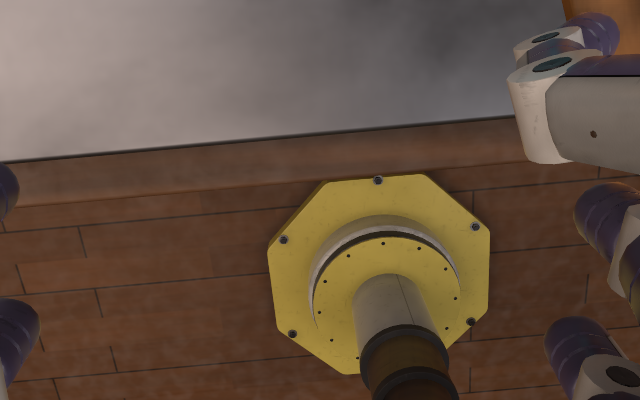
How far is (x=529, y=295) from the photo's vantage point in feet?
4.501

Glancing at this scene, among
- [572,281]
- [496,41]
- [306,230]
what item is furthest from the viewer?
[572,281]

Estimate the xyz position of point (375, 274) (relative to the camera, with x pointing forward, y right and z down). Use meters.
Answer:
(1.158, 0.128, 0.171)

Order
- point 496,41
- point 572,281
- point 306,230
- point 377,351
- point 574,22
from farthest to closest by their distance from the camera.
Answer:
point 572,281 → point 306,230 → point 377,351 → point 496,41 → point 574,22

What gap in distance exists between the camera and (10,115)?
0.424 m

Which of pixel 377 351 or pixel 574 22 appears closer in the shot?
pixel 574 22

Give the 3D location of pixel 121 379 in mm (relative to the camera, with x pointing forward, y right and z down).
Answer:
(1430, -564, 510)

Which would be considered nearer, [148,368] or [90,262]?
[90,262]

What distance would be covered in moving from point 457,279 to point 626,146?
1.088 metres

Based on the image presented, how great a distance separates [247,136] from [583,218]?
0.993 ft

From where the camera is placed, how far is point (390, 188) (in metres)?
1.209

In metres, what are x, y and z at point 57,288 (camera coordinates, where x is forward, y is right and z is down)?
(1.328, -0.693, 0.234)

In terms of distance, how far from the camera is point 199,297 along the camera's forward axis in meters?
1.348

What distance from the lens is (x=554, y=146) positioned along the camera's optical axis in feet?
0.515

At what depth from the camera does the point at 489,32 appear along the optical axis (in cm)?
41.1

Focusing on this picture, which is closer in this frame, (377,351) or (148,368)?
(377,351)

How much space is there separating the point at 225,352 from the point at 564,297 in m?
0.948

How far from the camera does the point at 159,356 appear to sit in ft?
4.616

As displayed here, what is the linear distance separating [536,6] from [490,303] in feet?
3.627

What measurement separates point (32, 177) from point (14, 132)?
88 millimetres

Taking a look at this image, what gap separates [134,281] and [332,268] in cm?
55.0

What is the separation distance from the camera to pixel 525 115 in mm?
160

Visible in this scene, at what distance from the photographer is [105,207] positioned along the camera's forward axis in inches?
49.43
